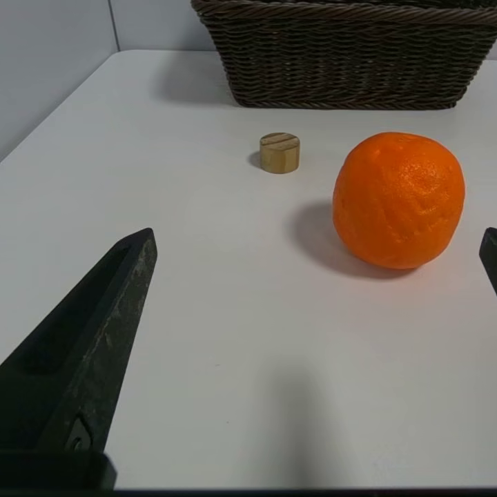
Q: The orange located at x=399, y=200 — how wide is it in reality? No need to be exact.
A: roughly 7 centimetres
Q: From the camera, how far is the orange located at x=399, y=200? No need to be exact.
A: roughly 23 centimetres
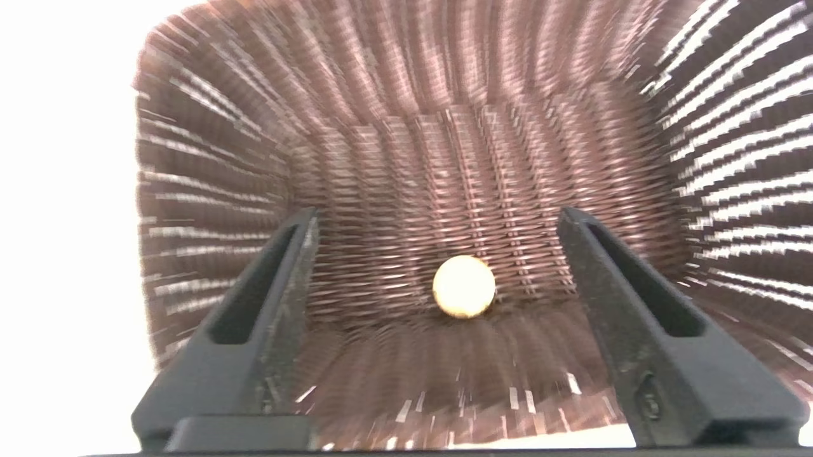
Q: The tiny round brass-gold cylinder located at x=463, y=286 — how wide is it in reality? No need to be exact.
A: roughly 4 centimetres
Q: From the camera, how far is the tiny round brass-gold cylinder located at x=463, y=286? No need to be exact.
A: roughly 25 centimetres
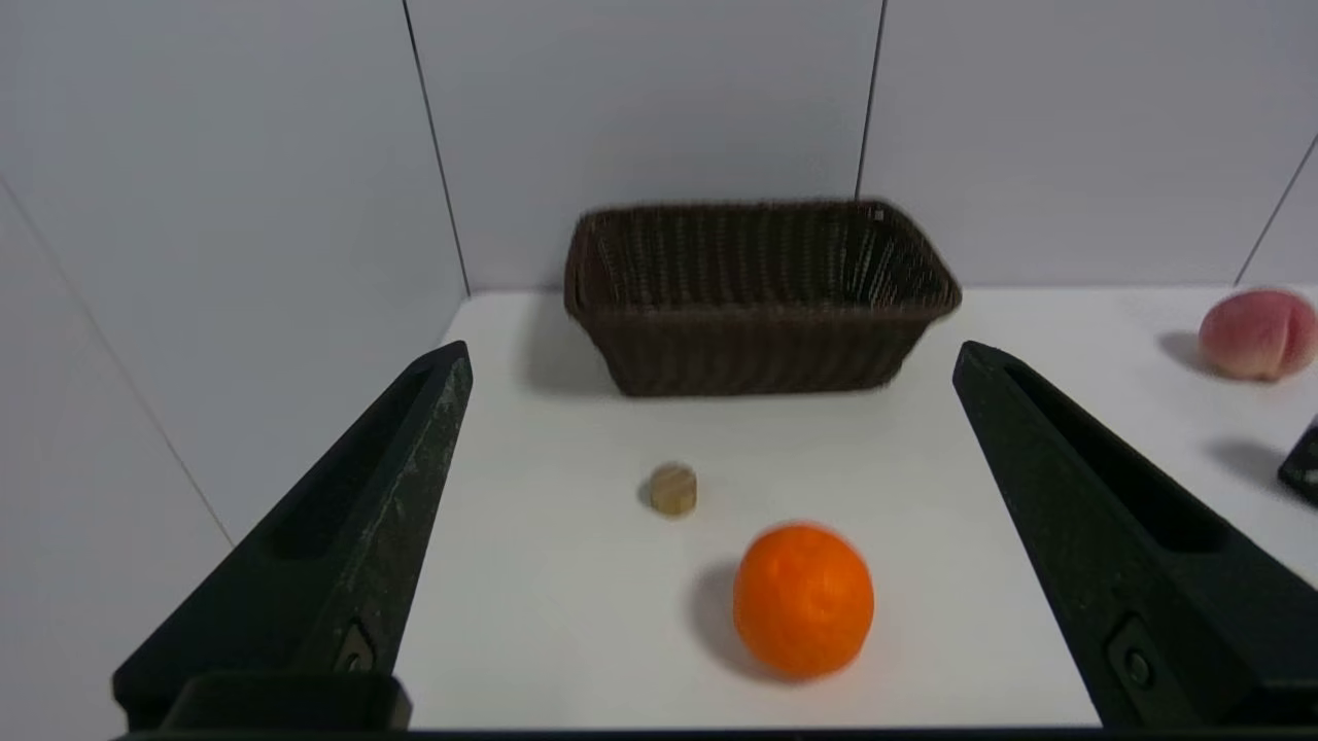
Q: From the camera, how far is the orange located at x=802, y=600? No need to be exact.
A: roughly 32 centimetres
